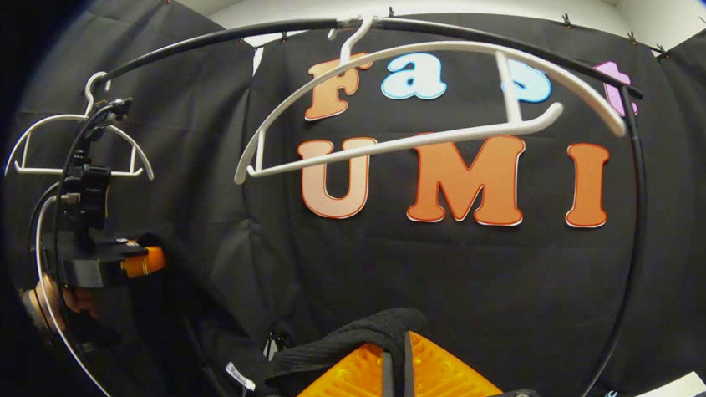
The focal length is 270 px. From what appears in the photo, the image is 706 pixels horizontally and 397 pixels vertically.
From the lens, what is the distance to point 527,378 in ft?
2.05

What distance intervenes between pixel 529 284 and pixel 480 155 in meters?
0.54

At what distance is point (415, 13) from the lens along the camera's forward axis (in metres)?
0.99

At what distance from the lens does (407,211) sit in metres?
0.94

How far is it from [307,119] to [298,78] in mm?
262

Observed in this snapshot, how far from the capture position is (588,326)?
1.842 ft

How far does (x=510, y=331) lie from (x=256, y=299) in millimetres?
1063

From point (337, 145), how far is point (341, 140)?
0.088 feet

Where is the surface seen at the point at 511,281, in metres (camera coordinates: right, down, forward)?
(0.522, 0.315, 0.739)

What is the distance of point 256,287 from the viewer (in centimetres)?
111.6

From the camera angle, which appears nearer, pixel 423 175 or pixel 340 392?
pixel 340 392

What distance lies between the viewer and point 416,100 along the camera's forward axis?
939 millimetres

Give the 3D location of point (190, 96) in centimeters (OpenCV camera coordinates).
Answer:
(-74.6, -51.1, 95.3)

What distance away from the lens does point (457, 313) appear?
31.78 inches

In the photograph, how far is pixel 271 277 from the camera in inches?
45.02

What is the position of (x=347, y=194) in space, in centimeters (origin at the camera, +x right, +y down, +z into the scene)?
(-2.4, -1.9, 105.8)

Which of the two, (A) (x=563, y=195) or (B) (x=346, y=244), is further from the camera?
(B) (x=346, y=244)

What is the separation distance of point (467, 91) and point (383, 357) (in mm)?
1011

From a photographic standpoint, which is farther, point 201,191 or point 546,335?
point 201,191

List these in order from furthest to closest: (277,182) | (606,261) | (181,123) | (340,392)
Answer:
(277,182) > (181,123) > (606,261) > (340,392)

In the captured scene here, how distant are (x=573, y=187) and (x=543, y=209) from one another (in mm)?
145

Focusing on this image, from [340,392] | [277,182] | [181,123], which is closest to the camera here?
[340,392]

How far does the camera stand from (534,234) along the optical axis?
0.72 metres
